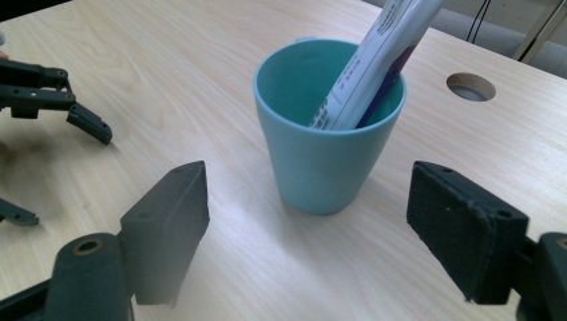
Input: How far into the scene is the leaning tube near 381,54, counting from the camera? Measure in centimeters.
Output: Roughly 15.2 centimeters.
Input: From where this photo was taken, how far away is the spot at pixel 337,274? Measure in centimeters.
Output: It's 19.7 centimeters away.
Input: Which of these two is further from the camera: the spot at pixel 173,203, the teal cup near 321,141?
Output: the teal cup near 321,141
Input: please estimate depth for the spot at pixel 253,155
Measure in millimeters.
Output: Somewhere near 264 millimeters.
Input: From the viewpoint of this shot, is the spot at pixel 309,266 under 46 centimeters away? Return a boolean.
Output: true
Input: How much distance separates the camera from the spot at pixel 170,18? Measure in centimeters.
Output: Roughly 43.1 centimeters from the viewpoint.
